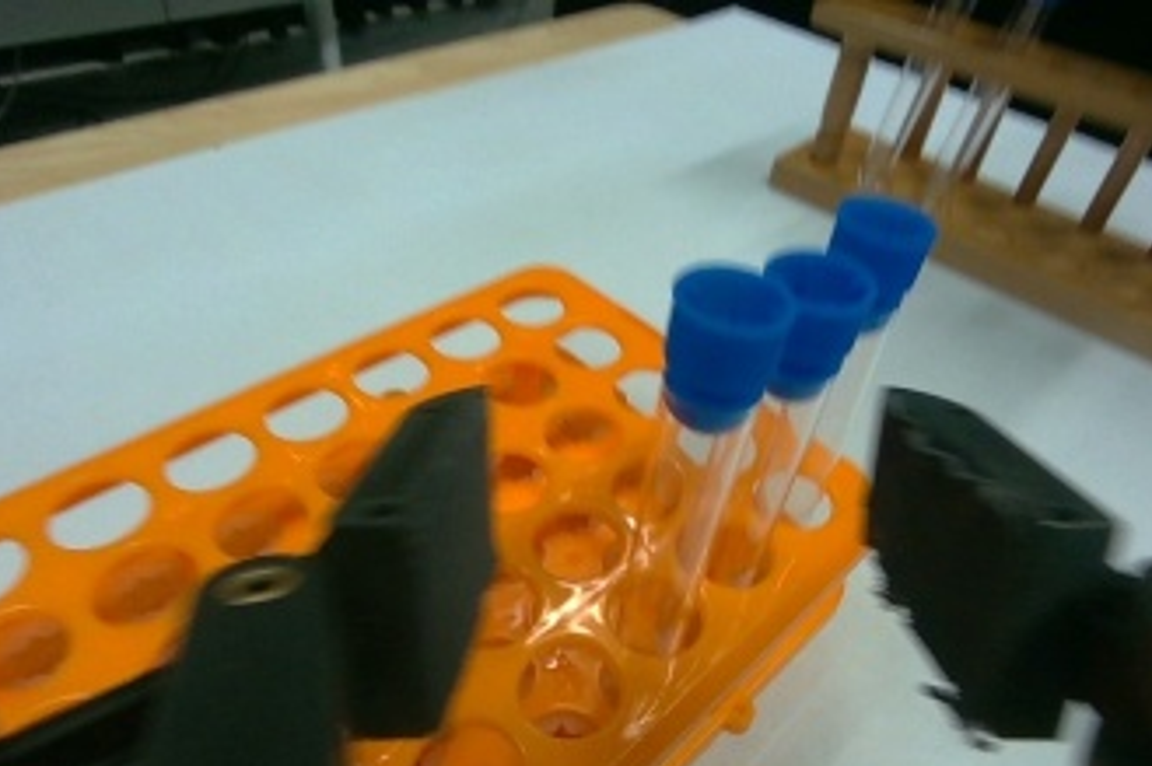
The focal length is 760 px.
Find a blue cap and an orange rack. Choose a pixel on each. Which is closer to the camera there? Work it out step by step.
Blue cap: pixel (733, 306), depth: about 10.0 cm
Orange rack: pixel (26, 596), depth: about 13.6 cm
Compare the depths: 10.0 < 13.6
Answer: blue cap
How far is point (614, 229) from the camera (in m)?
0.337
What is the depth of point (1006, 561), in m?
0.073
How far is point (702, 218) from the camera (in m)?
0.350
